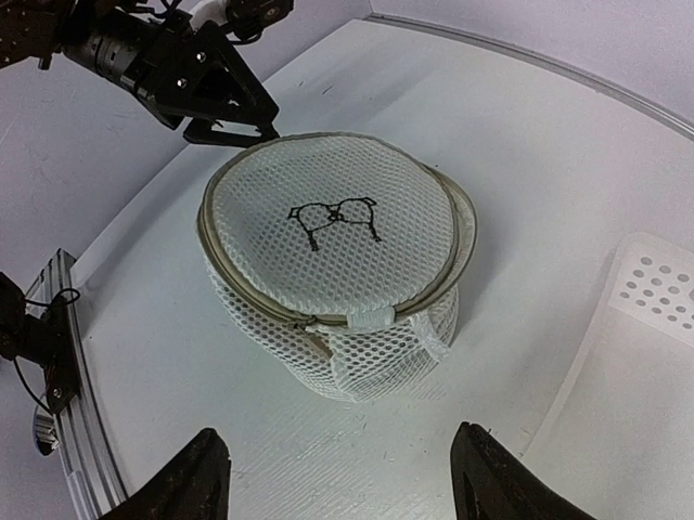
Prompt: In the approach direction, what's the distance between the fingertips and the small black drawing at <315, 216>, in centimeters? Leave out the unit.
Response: 14.3

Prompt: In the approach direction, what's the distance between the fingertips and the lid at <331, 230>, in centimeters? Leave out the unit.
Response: 13.4

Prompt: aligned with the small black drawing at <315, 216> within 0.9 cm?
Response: nope

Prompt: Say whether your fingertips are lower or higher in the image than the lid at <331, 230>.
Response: lower

